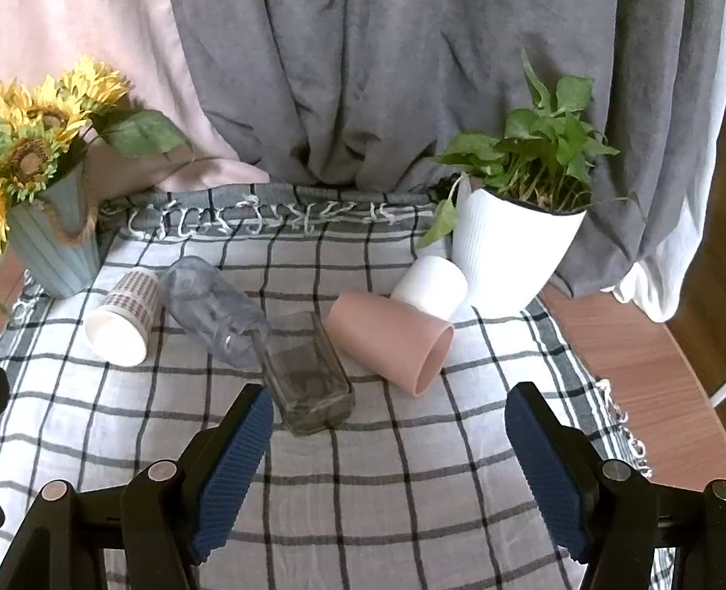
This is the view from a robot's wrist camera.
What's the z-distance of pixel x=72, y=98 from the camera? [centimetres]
29.9 centimetres
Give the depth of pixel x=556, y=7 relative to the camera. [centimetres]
30.7 centimetres
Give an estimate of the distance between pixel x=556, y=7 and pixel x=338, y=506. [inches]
20.2 inches
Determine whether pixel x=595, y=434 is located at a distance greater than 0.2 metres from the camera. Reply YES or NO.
YES
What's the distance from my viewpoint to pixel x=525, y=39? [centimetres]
35.1 centimetres
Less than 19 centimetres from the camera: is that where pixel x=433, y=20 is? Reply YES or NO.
NO
